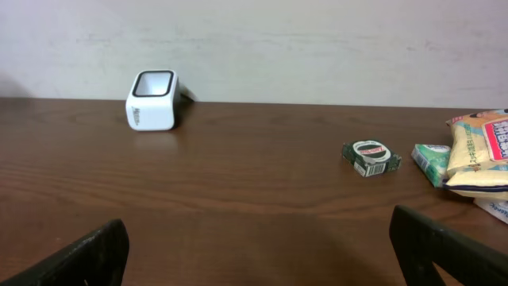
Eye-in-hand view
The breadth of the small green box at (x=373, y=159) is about 6.6 cm.
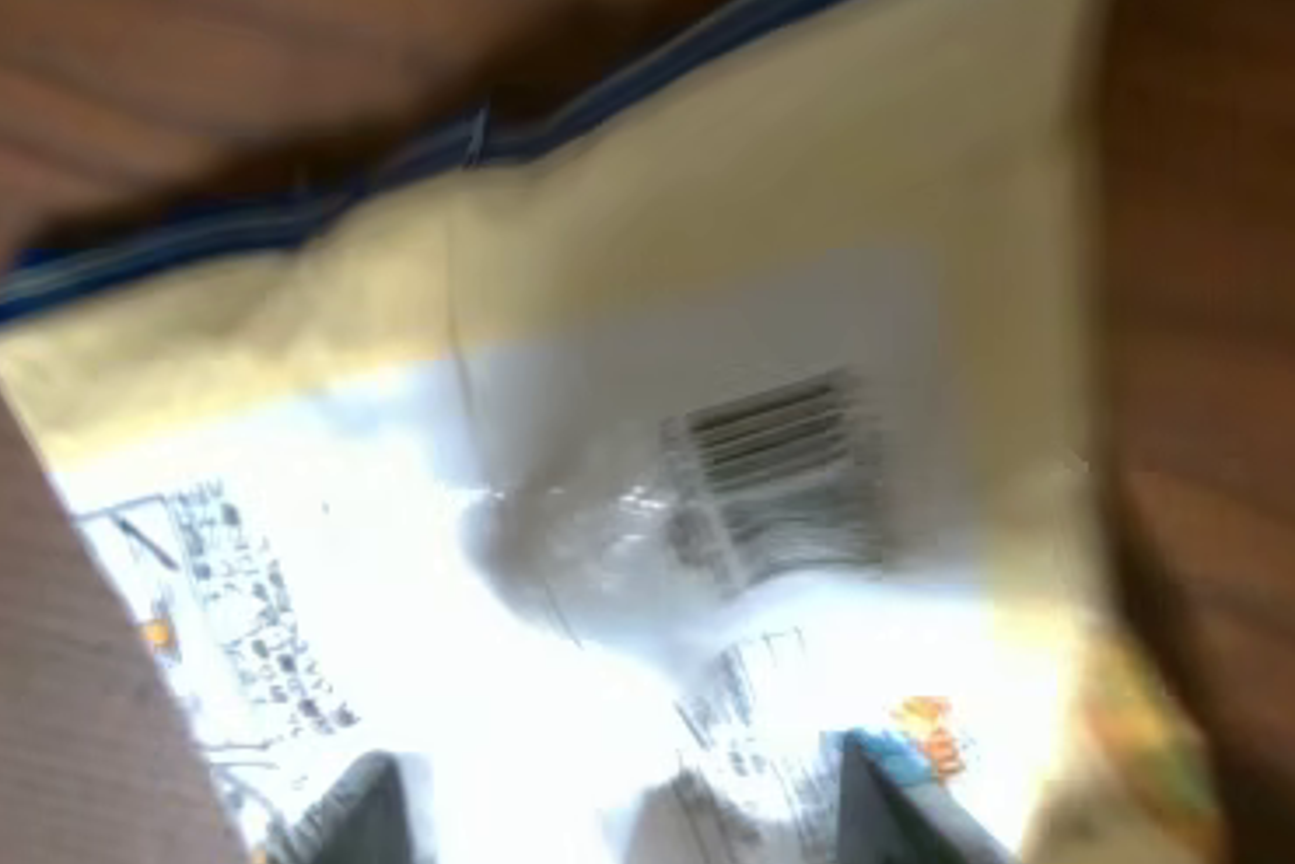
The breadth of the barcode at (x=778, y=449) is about 2.1 cm.
